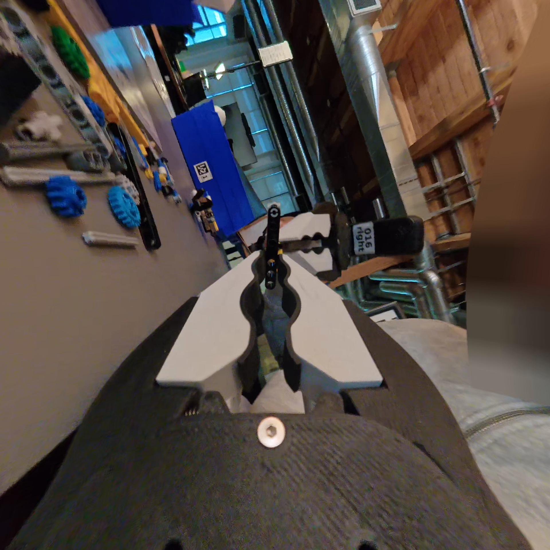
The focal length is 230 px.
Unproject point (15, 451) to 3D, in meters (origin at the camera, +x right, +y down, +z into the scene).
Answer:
(-0.053, 0.036, 0.047)

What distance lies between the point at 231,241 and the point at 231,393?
59.7cm

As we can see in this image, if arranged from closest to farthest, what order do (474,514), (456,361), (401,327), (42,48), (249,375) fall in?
(474,514) < (249,375) < (42,48) < (456,361) < (401,327)

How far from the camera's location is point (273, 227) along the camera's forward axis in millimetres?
139

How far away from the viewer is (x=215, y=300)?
9.3 centimetres

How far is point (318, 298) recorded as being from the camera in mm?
95

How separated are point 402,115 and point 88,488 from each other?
13.732ft

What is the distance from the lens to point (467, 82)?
235.7 cm

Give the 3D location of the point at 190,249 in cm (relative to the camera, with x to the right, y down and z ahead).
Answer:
(-9.5, -2.8, 25.9)

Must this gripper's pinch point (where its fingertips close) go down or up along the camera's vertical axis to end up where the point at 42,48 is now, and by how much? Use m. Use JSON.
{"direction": "up", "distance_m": 0.079}

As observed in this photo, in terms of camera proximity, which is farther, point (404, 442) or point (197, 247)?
point (197, 247)

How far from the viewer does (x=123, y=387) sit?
0.062 metres

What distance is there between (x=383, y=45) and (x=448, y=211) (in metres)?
2.135

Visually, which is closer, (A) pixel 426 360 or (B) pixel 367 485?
(B) pixel 367 485

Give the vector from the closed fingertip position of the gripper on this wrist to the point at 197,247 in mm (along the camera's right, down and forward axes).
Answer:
(-103, -22, 154)

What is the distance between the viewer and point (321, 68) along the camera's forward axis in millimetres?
4096

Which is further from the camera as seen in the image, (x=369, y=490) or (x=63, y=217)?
(x=63, y=217)

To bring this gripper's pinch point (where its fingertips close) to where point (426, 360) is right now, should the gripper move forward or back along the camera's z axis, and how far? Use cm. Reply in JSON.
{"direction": "forward", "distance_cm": 11.2}

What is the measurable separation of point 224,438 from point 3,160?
0.094 m

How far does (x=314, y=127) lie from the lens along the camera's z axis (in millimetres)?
4989

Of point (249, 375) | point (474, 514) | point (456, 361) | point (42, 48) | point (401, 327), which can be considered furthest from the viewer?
point (401, 327)

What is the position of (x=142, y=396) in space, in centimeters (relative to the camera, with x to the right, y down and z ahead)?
(-3.5, 3.2, 6.0)

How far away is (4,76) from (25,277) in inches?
2.49

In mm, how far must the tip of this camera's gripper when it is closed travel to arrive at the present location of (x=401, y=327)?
276

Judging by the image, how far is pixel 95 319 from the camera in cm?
8.1

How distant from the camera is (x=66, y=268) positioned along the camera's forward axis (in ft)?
0.250

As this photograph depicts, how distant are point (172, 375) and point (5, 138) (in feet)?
0.289
